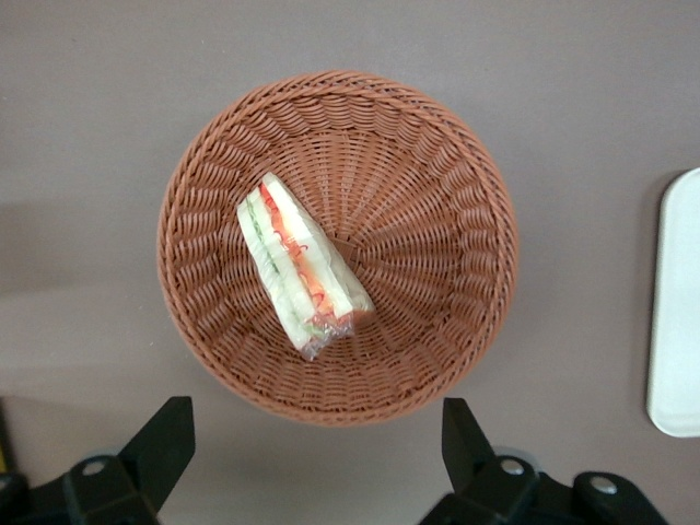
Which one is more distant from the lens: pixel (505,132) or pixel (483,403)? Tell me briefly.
Between pixel (483,403) and pixel (505,132), the one that lies farther from the camera is pixel (483,403).
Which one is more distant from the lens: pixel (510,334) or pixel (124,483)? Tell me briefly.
Between pixel (124,483) and pixel (510,334), the one that lies farther from the camera is pixel (510,334).
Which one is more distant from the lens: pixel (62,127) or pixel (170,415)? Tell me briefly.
Between pixel (170,415) and pixel (62,127), the one that lies farther from the camera is pixel (62,127).
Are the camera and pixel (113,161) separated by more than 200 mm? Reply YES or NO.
YES
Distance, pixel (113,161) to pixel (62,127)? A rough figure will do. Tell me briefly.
Measured in 3D, the distance from pixel (113,161) to pixel (62,127) is 51 mm.
